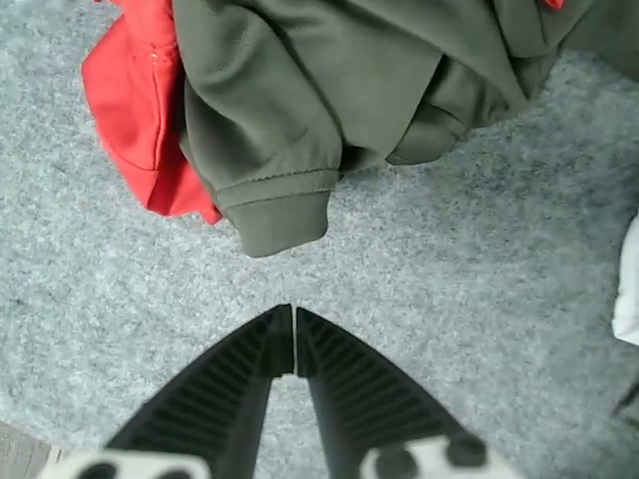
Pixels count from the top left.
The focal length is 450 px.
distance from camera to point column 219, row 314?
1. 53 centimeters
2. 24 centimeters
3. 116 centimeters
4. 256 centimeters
2.
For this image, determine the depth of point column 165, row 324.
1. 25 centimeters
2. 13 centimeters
1.
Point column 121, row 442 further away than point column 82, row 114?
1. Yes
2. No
2.
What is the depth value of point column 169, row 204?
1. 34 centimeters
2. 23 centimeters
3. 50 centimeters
2.
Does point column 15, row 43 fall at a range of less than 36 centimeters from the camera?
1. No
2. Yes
2.
